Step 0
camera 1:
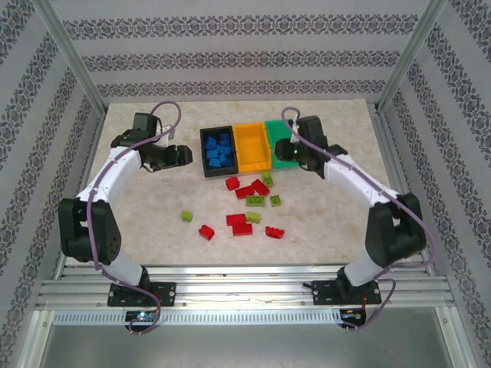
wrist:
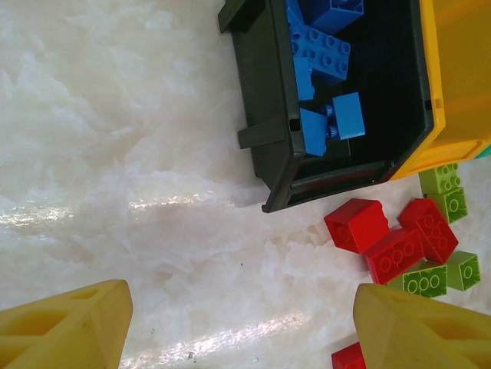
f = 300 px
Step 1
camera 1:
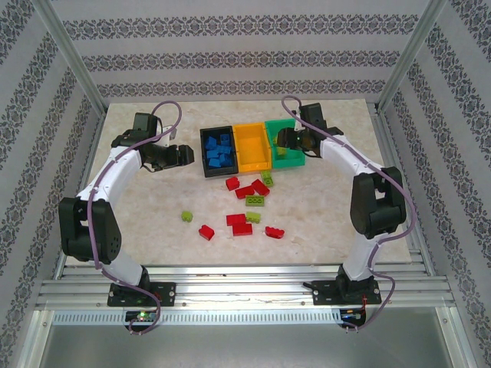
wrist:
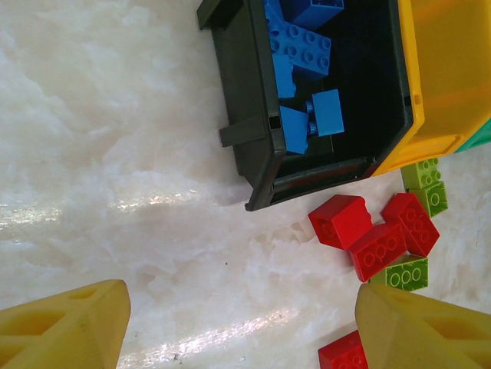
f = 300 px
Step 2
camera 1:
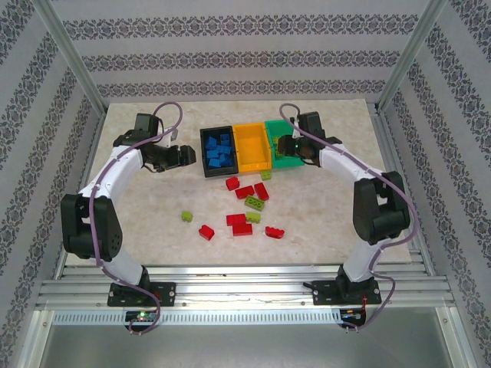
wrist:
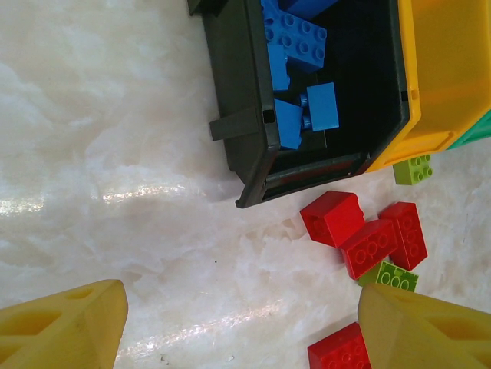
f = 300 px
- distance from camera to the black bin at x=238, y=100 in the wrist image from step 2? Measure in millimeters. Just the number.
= 189
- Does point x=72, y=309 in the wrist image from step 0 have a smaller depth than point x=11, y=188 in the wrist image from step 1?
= Yes
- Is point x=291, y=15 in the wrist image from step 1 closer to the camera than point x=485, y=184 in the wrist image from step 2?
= Yes
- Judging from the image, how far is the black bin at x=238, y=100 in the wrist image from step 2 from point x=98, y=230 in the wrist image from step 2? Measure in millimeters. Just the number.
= 124
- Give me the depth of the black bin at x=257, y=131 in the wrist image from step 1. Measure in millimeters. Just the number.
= 179
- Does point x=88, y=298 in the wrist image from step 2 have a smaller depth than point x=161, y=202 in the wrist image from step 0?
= Yes
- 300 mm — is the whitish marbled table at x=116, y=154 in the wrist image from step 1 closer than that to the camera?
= Yes
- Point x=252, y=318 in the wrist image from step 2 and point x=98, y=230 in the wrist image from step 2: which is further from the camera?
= point x=252, y=318 in the wrist image from step 2
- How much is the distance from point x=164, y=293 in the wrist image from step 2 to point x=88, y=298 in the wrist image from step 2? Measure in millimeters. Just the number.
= 151
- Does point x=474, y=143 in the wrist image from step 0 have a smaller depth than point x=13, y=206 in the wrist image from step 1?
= No
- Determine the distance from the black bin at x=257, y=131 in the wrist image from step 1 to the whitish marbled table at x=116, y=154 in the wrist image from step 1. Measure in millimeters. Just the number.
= 101
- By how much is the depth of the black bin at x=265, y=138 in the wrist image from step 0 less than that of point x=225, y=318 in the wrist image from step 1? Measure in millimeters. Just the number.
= 48
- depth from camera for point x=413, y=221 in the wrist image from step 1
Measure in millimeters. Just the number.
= 305
